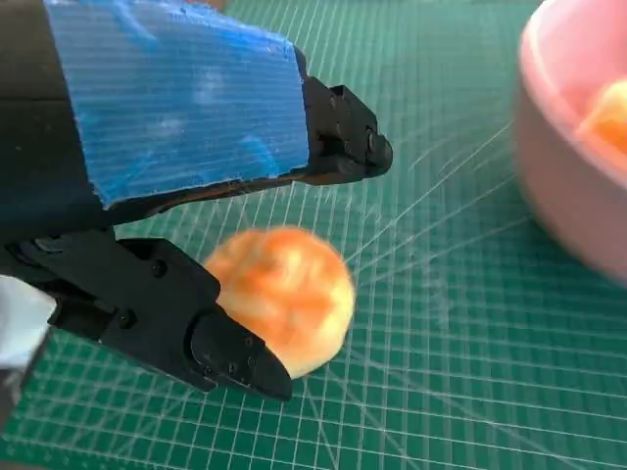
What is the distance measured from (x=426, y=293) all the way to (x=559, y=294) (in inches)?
2.66

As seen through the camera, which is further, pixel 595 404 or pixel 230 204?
pixel 230 204

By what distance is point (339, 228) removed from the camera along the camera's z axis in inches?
9.01

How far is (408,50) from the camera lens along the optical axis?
12.53 inches

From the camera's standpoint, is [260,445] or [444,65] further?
[444,65]

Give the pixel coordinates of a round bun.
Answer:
(283, 300)

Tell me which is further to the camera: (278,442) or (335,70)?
(335,70)

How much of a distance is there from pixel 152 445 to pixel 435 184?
0.684 feet

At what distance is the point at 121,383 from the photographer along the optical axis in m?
0.190

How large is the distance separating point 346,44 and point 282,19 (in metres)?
0.077

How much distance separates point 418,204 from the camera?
9.21 inches

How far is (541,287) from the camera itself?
0.199 meters

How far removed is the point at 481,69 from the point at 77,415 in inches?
13.65

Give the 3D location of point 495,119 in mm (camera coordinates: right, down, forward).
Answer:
(128, -82, 267)

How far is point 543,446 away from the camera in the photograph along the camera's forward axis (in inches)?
6.37

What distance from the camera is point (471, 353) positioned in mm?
184

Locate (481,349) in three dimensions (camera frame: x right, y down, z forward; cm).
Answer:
(8.2, 5.4, 18.5)

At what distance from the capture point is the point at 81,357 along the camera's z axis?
0.199m
